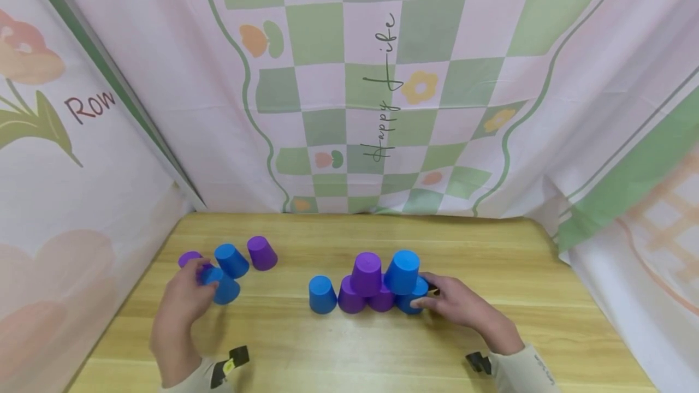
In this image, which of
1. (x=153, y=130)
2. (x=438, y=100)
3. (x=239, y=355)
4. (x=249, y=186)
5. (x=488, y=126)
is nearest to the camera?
(x=239, y=355)

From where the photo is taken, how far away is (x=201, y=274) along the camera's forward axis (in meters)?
0.515

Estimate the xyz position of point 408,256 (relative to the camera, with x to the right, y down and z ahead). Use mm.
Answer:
(122, 114, 443)

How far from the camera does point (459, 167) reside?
606mm

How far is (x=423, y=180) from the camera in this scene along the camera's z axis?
0.656m

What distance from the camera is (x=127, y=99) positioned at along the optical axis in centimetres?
53.1

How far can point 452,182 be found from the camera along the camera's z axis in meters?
0.635

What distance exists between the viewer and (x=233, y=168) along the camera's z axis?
0.646m

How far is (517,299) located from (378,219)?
36.0 centimetres

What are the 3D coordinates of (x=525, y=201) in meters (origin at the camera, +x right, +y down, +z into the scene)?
(0.471, 0.015, 0.652)

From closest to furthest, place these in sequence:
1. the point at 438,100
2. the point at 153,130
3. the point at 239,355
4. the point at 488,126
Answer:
the point at 239,355 → the point at 438,100 → the point at 488,126 → the point at 153,130

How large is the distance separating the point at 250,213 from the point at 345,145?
0.392 metres

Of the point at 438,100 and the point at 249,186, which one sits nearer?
the point at 438,100

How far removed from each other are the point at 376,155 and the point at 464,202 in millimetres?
264

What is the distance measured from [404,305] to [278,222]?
40.8cm

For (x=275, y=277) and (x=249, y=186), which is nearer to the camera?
(x=275, y=277)

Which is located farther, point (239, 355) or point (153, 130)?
point (153, 130)

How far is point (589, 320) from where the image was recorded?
519 mm

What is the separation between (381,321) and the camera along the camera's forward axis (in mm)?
527

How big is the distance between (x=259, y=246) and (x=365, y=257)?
0.827 ft

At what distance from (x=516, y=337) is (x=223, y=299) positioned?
0.540 metres

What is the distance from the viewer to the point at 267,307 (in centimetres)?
55.8

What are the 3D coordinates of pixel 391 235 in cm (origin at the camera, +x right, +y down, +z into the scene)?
(14.5, 11.4, 68.6)
